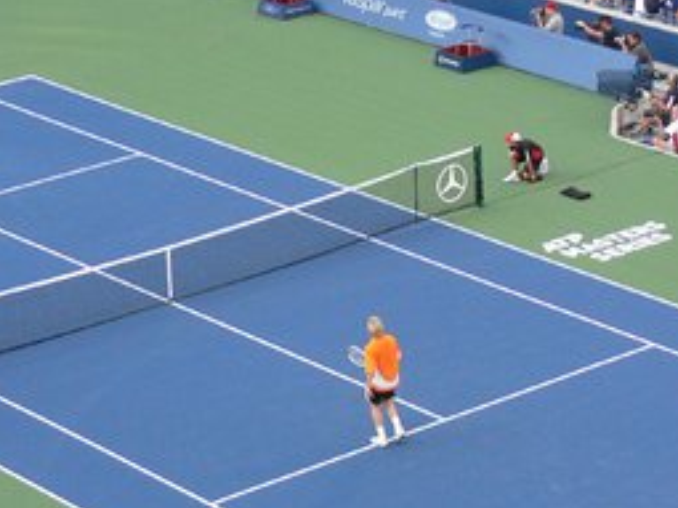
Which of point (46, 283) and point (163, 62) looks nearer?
point (46, 283)

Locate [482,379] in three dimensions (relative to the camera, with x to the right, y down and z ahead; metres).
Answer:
(1.93, 1.68, 38.91)

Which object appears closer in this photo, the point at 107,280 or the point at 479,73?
the point at 107,280

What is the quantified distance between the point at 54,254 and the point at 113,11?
1320cm

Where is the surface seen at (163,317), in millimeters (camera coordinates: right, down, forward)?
(-2497, 907, 41140)

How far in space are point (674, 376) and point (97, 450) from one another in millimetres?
7893

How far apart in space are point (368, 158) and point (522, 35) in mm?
5777

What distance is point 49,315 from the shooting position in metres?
40.7

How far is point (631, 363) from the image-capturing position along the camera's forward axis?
39.3 m

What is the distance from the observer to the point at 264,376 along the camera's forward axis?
3905 cm

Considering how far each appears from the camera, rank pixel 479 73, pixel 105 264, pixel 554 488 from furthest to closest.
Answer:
1. pixel 479 73
2. pixel 105 264
3. pixel 554 488

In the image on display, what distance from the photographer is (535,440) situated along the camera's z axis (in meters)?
37.0

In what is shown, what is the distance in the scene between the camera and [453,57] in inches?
2044

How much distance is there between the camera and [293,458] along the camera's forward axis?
36580 millimetres

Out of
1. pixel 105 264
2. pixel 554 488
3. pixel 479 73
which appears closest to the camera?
pixel 554 488

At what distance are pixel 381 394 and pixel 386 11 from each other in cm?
1908

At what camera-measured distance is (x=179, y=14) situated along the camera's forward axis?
183 feet

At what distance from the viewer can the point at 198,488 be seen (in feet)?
118

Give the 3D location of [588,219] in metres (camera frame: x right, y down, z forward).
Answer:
(3.85, -0.53, 44.61)

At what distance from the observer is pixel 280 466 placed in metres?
36.4

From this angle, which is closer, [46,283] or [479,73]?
[46,283]

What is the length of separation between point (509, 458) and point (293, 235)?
800 centimetres

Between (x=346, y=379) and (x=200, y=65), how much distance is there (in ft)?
48.7
